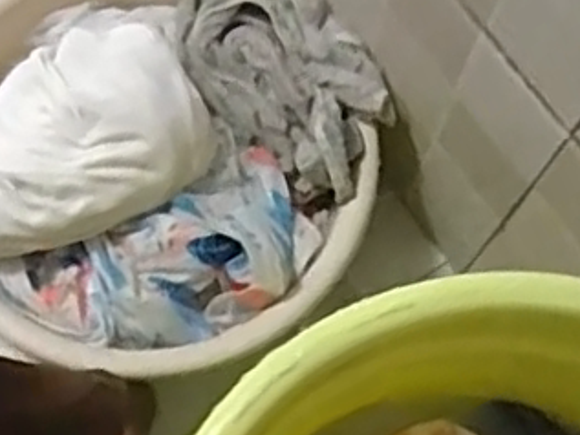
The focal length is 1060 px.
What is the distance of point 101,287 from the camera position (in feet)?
2.341

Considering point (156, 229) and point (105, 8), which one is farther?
point (105, 8)

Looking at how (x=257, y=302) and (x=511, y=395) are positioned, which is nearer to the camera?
(x=511, y=395)

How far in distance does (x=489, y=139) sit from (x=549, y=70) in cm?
10.6

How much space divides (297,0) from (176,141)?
146 millimetres

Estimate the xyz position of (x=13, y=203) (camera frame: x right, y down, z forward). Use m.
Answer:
(-0.177, -0.009, 0.679)

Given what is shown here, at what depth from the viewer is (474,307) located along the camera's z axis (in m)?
0.506

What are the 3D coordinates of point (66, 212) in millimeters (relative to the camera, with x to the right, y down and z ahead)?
(-145, -3, 687)

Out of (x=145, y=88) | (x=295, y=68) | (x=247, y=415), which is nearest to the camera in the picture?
(x=247, y=415)

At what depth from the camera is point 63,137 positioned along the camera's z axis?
27.10 inches

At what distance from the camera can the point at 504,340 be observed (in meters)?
0.531

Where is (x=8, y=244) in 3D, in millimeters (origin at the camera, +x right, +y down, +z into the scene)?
(-186, 17, 700)

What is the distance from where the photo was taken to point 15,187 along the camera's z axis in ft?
2.222

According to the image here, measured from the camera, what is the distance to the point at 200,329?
28.21 inches

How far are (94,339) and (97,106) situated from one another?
0.156 meters

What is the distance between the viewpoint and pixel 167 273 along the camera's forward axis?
2.326 feet

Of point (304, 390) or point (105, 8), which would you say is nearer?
point (304, 390)

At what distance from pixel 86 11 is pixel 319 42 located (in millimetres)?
186

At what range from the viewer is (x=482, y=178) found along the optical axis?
691 mm

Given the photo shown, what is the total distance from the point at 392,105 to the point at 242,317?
18.2cm

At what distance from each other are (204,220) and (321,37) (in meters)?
0.160

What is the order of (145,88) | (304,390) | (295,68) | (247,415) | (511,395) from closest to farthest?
1. (247,415)
2. (304,390)
3. (511,395)
4. (145,88)
5. (295,68)

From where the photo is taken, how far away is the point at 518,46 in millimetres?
563
